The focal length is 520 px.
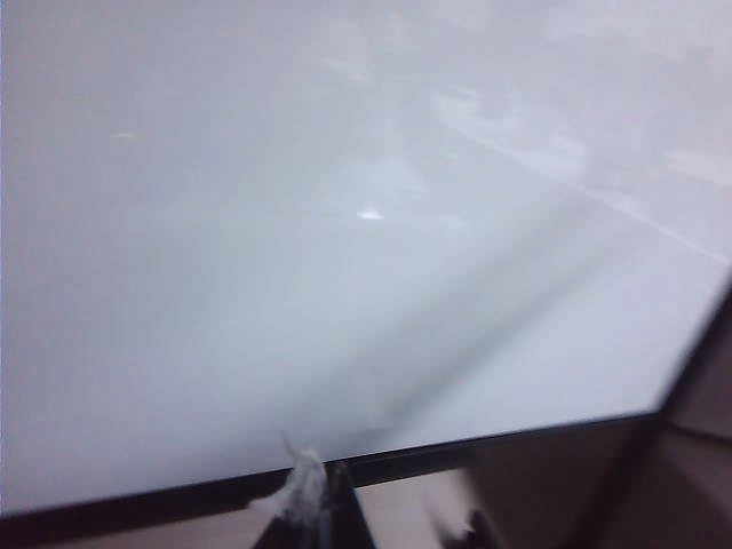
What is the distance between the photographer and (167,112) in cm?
34.9

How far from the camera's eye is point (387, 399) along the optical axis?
0.558 m

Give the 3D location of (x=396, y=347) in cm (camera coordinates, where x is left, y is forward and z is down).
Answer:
(-2.1, 52.6, 7.2)

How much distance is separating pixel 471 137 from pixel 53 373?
0.389 metres

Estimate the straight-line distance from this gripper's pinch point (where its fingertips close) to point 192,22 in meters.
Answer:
0.324

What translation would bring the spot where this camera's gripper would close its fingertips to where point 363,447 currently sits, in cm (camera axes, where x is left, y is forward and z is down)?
(0.5, 48.8, 15.5)

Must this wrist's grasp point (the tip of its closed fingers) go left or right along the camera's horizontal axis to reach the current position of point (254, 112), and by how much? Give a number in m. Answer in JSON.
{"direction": "left", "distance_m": 0.076}

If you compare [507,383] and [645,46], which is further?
[507,383]

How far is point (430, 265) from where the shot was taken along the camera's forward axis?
490mm

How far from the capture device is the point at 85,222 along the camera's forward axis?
36.5 centimetres

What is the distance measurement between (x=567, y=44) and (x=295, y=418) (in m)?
0.419

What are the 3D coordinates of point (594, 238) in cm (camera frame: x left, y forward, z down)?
(-22.9, 54.6, -3.9)

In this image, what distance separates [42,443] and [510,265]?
452 millimetres

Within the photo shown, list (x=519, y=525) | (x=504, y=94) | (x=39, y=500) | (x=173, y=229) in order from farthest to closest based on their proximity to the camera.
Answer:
(x=519, y=525), (x=39, y=500), (x=504, y=94), (x=173, y=229)

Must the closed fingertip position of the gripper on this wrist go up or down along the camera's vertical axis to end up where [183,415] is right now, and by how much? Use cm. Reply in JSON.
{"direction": "down", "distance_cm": 9.0}

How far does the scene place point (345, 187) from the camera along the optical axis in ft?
1.379

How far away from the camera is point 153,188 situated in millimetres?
369

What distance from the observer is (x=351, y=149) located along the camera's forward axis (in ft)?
1.331

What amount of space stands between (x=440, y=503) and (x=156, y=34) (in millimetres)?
1360

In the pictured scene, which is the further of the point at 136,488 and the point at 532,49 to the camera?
the point at 136,488

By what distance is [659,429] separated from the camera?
0.784 metres

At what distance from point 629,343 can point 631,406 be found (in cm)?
13.5

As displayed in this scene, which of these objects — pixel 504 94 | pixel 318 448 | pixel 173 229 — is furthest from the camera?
pixel 318 448

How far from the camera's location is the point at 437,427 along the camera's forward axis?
612 millimetres

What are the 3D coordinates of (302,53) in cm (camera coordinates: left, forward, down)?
(5.0, 35.8, -15.3)

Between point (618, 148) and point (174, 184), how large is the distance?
1.303ft

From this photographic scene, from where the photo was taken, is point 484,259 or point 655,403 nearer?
point 484,259
